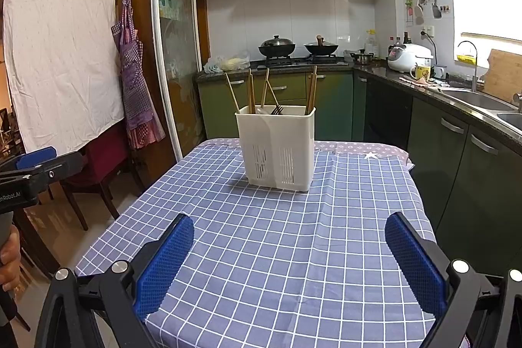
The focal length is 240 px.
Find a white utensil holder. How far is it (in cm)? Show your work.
Pixel: (276, 143)
Endpoints: (241, 146), (313, 149)
Size in pixels = sqrt((313 - 241)**2 + (149 - 146)**2) = 72 px
Real size ~ 14.1 cm
Depth = focal length * real size / size in pixels = 240 * 14.1 / 72 = 47.0 cm
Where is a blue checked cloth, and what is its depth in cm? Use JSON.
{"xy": [289, 296], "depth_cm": 26.1}
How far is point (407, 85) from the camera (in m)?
1.037
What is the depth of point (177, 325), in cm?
21.1
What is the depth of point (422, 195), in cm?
100.7
